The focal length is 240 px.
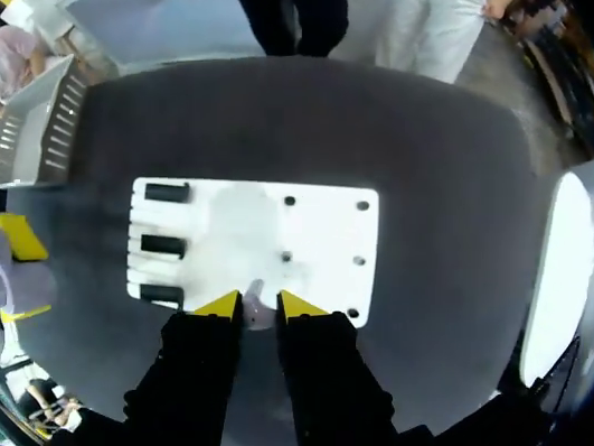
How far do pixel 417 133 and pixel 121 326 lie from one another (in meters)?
0.481

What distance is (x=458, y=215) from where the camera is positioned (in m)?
0.259

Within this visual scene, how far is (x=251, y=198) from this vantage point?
0.820 ft

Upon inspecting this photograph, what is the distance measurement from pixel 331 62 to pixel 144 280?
1.234 ft

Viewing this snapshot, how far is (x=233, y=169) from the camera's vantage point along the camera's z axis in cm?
25.6

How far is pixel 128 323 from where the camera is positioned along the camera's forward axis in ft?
0.805

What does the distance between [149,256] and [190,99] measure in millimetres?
209

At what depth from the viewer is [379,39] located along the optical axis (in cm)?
67.0

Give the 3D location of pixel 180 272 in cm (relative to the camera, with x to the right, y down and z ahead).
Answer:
(-13.3, 6.0, 24.7)

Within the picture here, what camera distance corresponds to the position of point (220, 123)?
257 mm

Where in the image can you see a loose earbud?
(253, 303)

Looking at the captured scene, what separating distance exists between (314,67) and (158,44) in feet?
4.604

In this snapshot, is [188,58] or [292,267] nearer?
[292,267]

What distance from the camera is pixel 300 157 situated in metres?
0.258

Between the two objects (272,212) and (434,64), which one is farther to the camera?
(434,64)

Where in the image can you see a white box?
(44, 131)

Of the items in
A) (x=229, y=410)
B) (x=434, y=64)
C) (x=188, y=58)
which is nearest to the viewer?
(x=229, y=410)

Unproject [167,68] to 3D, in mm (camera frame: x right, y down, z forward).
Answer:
(-188, -229, 258)

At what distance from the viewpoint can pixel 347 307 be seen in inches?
9.73
